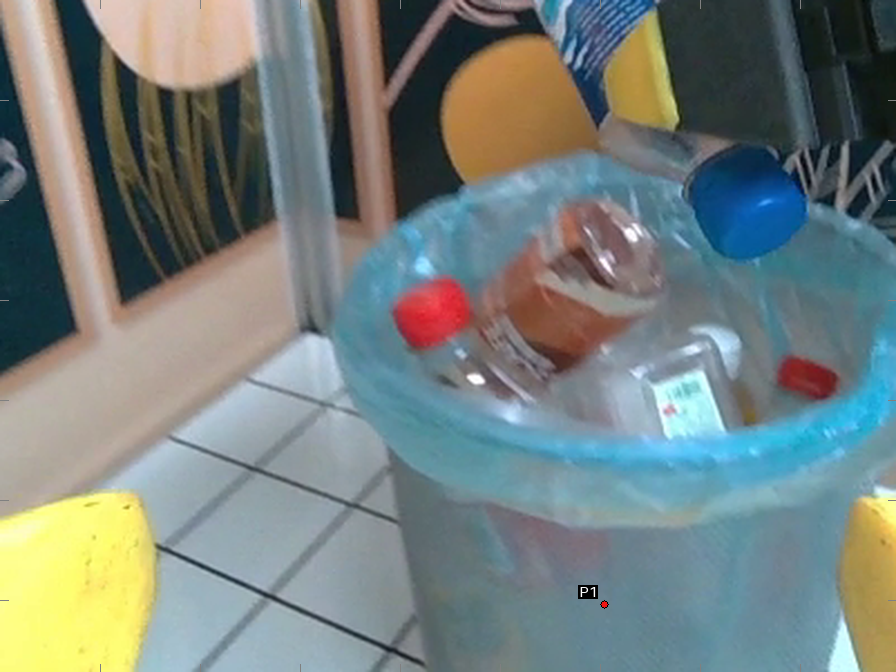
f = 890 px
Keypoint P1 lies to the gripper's right.
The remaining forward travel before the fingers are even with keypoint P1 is 168 millimetres.
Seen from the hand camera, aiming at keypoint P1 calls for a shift down.
